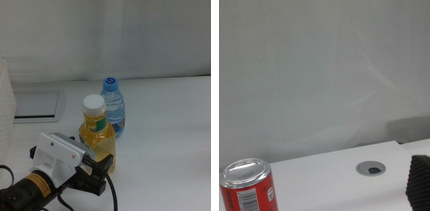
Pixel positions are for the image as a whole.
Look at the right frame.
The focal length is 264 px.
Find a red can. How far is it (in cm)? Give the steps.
Location: (250, 187)
Opposite edges: (221, 191), (273, 182)
Span in the image = √((273 − 221)² + (191 − 182)²) = 53 px
Real span ≈ 5.4 cm
Depth = focal length × real span / span in the image = 264 × 5.4 / 53 = 26.9 cm
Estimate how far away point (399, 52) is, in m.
0.645
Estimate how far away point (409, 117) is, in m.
0.699
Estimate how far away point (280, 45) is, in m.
0.574
